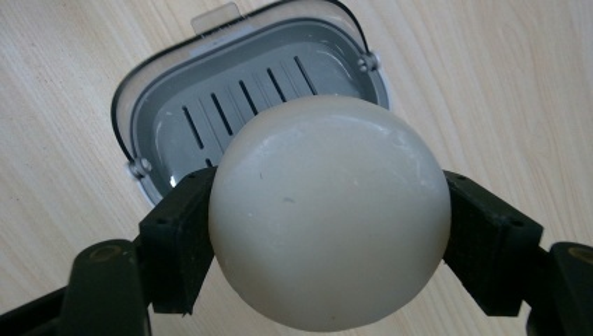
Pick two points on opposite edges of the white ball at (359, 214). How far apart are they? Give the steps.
Physical size: about 6.2 cm
Edge pixels: (210, 214), (449, 214)
Size in pixels = 449 - 210 = 239 px
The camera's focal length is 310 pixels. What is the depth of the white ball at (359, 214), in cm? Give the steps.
Depth = focal length * physical size / size in pixels = 310 * 6.2 / 239 = 8.0 cm
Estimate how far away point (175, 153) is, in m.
0.178
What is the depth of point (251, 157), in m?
0.072
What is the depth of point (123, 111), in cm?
17.6
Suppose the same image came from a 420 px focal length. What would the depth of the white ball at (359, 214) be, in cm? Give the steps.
Depth = focal length * physical size / size in pixels = 420 * 6.2 / 239 = 10.9 cm
